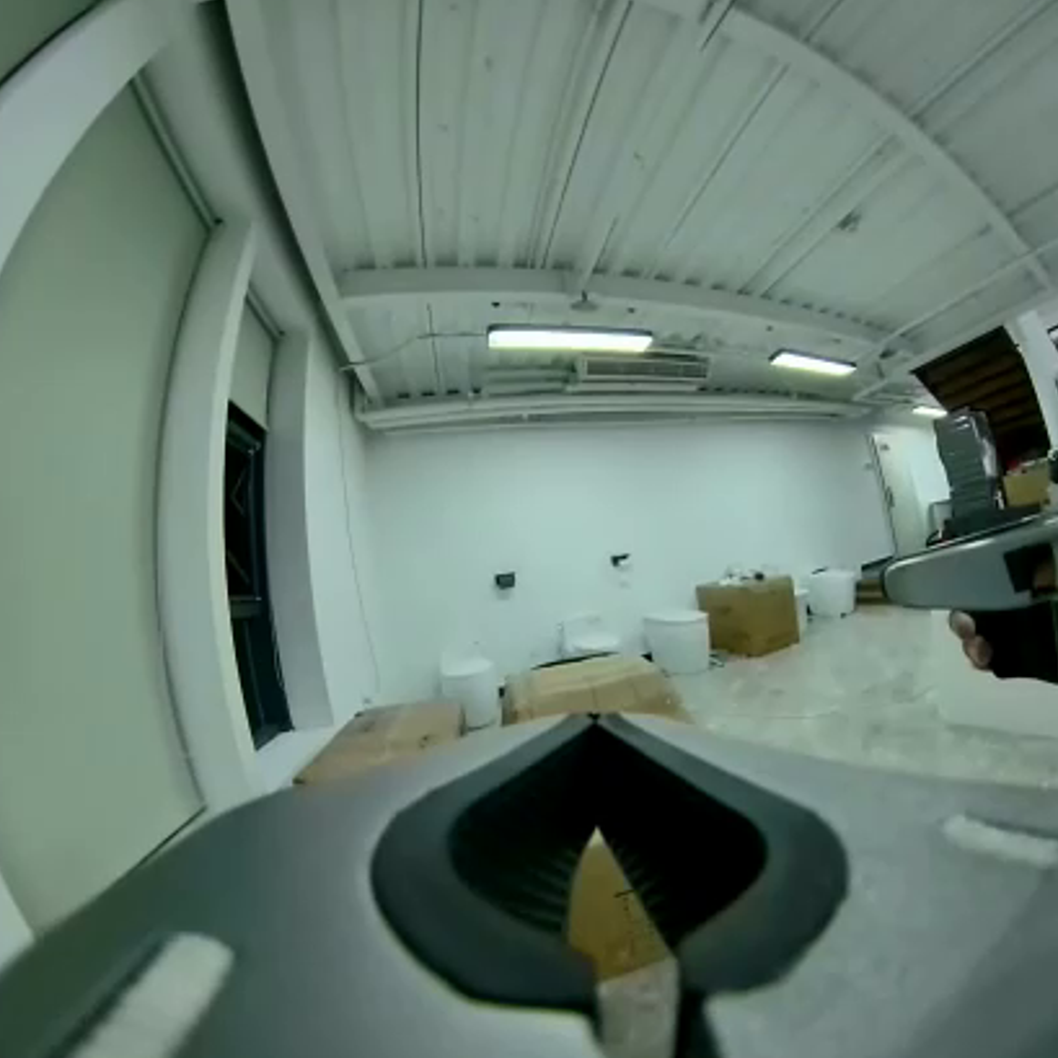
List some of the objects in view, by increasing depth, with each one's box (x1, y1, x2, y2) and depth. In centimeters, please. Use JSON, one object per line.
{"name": "brown cardboard box", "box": [295, 701, 463, 786], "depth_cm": 116.0}
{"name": "brown cardboard box", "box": [504, 654, 691, 724], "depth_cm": 120.3}
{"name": "white cylindrical bin", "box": [440, 657, 499, 729], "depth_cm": 243.6}
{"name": "white cylindrical bin", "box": [644, 608, 709, 675], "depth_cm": 297.3}
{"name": "brown cardboard box", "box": [696, 577, 799, 657], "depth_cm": 302.7}
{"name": "white cylindrical bin", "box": [810, 569, 856, 618], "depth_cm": 371.8}

